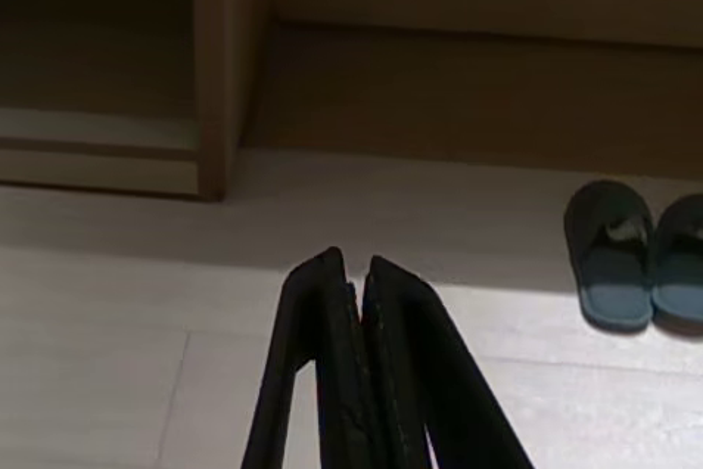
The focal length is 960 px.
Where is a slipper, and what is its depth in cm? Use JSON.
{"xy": [609, 216], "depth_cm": 118.9}
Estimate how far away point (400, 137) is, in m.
1.369
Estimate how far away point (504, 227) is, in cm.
122.3
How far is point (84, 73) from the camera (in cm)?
134.6
